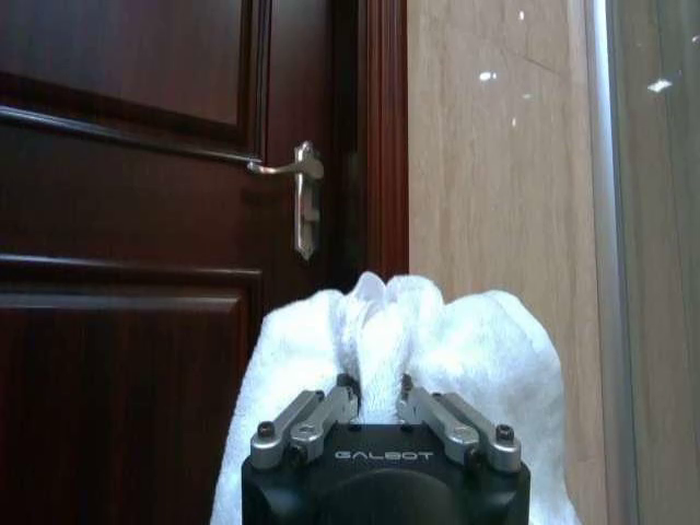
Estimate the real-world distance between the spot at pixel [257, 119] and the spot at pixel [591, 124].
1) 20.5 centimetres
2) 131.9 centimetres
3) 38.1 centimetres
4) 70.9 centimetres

4

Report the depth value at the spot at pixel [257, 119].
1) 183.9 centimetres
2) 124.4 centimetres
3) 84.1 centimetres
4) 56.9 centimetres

4

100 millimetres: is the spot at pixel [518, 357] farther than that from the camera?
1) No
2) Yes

2

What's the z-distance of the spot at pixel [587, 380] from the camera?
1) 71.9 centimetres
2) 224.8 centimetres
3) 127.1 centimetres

1

